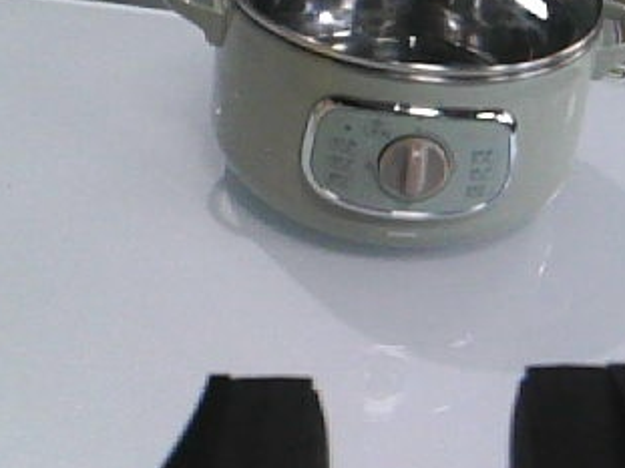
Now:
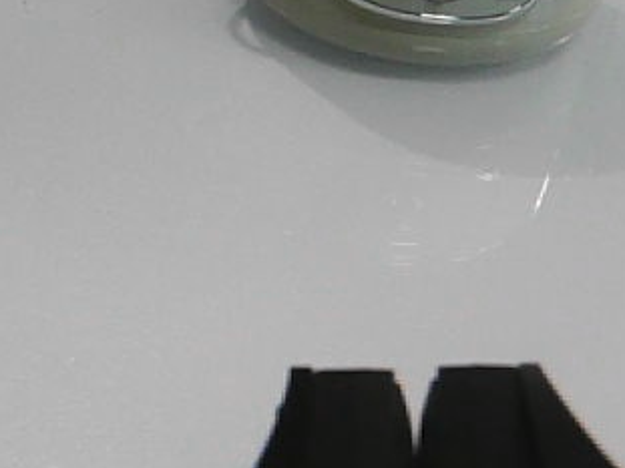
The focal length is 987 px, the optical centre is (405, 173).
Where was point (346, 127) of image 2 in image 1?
[320, 322]
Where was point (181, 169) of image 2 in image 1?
[159, 383]
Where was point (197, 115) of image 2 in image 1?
[176, 315]
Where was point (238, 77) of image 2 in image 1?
[216, 265]
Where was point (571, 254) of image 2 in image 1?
out of view
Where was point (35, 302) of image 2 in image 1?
out of view
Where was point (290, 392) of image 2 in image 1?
on the gripper
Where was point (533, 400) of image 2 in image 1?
on the gripper
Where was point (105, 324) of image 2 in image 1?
out of view
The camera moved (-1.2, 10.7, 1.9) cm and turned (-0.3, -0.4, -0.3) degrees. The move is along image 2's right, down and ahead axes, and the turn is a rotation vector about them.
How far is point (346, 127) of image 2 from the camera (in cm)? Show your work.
In image 1: (320, 322)
Lens distortion: small
Corrected for the turn = (320, 322) rotated by (0.3, 0.4, 0.3) degrees = (326, 316)
Shift in y = 316 - 127 = 189 px
Pixels from centre = 316 - 173 = 143 px
Depth = (focal length * move down - pixels from centre * move ahead) / shift = (987 * 10.7 - 143 * 1.9) / 189 = (10560.9 - 271.7) / 189 = 10289.2 / 189 = 54.4 cm
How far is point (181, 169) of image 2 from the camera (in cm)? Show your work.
In image 1: (159, 383)
Lens distortion: small
Corrected for the turn = (159, 383) rotated by (0.3, 0.4, 0.3) degrees = (165, 376)
Shift in y = 376 - 169 = 207 px
Pixels from centre = 376 - 173 = 203 px
Depth = (focal length * move down - pixels from centre * move ahead) / shift = (987 * 10.7 - 203 * 1.9) / 207 = (10560.9 - 385.7) / 207 = 10175.2 / 207 = 49.2 cm
